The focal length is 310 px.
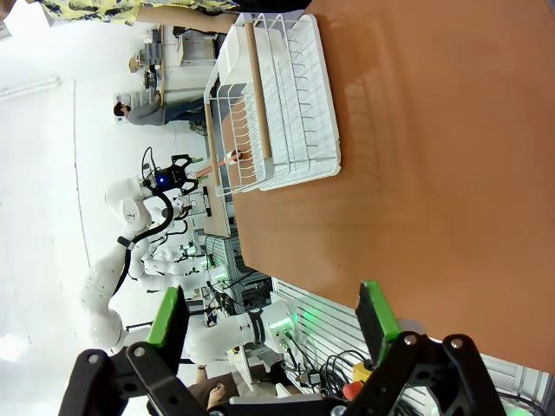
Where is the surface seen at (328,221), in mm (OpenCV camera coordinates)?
(101, 15, 630)

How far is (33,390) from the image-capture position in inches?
102.25

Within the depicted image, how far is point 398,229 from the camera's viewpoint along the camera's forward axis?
0.436 m

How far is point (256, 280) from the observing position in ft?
7.015

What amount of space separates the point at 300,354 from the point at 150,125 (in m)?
3.312

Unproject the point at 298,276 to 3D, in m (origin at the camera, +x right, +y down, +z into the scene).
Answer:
(0.054, 0.165, 0.812)

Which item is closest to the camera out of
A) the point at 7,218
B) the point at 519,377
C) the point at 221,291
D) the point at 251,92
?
the point at 519,377

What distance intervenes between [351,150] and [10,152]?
401.1 cm

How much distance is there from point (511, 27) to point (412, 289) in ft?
1.199

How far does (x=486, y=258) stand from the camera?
297mm

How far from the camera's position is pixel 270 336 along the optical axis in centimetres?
102.3

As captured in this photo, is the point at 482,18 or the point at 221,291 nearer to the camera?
the point at 482,18

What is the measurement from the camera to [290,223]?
81.8cm

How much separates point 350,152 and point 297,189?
0.242 m

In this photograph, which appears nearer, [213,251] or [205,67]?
[213,251]

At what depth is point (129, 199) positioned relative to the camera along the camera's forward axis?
2.936 feet

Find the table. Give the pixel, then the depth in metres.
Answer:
[416,173], 0.386 metres

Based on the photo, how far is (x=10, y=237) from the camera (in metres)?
2.687
